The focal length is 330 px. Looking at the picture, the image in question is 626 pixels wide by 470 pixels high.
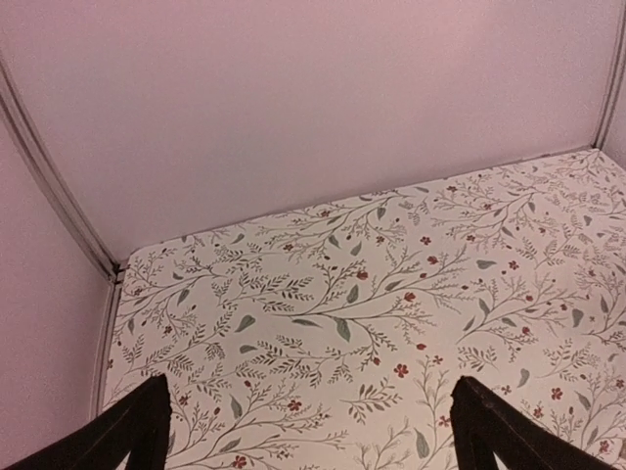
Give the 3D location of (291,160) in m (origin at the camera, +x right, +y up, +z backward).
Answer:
(-0.029, 0.113, -0.528)

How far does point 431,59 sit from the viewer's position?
0.455 m

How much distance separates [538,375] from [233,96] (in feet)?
1.775

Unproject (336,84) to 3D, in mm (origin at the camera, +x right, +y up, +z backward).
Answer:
(40, 215, -460)

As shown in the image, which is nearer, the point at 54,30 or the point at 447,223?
the point at 54,30

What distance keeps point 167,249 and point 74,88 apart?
316 millimetres

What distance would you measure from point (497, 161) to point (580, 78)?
0.970 ft

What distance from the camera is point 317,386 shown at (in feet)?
1.159

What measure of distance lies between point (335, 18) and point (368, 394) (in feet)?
1.563

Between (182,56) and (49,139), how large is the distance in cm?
25.0

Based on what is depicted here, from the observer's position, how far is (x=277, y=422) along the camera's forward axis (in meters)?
0.327

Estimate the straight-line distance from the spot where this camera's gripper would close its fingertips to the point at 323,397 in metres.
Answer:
0.284

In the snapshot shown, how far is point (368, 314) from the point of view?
41.3 cm

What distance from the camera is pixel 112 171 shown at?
1.519 feet

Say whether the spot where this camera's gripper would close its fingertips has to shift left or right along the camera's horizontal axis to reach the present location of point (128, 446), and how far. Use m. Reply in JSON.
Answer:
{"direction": "left", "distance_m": 0.048}

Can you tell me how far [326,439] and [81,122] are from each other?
529mm

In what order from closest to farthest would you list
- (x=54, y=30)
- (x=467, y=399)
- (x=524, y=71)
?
(x=467, y=399) < (x=54, y=30) < (x=524, y=71)

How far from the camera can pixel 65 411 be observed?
0.330 meters

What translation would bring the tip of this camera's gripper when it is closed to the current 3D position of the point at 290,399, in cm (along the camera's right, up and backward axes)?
(-2.2, -13.9, -25.2)

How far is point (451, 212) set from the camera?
52.5 cm

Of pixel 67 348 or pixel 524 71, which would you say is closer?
pixel 67 348

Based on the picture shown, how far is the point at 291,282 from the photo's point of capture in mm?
470

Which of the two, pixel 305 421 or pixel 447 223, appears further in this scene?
pixel 447 223

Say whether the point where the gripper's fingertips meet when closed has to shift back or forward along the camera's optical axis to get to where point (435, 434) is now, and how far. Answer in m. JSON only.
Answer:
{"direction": "forward", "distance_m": 0.197}

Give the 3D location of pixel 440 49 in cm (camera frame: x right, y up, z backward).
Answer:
(20.6, 28.5, -44.5)

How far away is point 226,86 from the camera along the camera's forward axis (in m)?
0.427

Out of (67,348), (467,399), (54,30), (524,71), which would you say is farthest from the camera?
(524,71)
